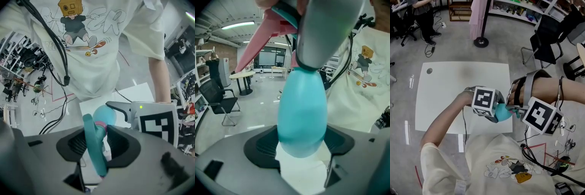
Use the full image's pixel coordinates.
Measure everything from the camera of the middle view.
how far away is the point at (x=248, y=97) from the camera in this shot
A rough figure will do. Answer: 1.9 m
Can you measure the point at (x=257, y=121) to the teal bottle at pixel (x=302, y=110)? A rough figure will do. Answer: 1.6 m
Identify the one closer to the camera: the point at (x=257, y=121) or the teal bottle at pixel (x=302, y=110). Answer: The teal bottle at pixel (x=302, y=110)
